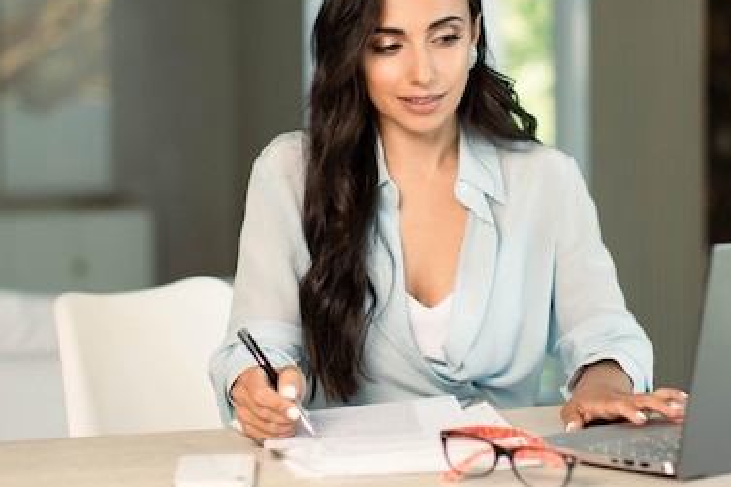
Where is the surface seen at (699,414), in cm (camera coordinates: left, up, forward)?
(-34, -17, 158)

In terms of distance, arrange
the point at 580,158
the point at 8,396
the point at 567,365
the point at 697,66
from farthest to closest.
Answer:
the point at 580,158 → the point at 697,66 → the point at 8,396 → the point at 567,365

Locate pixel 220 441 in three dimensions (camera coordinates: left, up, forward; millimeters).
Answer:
(173, -235, 1859)

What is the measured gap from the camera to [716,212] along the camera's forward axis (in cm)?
636

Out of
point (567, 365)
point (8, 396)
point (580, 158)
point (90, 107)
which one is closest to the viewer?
point (567, 365)

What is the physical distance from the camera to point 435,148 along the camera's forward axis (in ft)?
7.66

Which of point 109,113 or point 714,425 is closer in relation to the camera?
point 714,425

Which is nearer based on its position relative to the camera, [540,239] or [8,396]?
[540,239]

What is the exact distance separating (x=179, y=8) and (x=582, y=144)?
4226 millimetres

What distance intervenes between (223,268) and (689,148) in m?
5.36

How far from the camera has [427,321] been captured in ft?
7.33

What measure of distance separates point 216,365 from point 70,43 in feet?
27.5

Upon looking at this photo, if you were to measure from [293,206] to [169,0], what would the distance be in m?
8.34

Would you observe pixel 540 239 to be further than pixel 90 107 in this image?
No

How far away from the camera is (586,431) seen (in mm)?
1814

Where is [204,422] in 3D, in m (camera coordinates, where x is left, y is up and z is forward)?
(0.25, -0.28, 2.47)

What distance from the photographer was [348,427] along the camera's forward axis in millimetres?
1842

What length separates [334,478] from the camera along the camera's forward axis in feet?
5.40

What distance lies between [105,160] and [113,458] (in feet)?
28.5

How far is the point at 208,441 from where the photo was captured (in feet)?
6.09

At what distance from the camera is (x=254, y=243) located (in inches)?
88.0

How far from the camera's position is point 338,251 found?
7.25 feet

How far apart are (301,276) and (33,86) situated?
8.16 metres
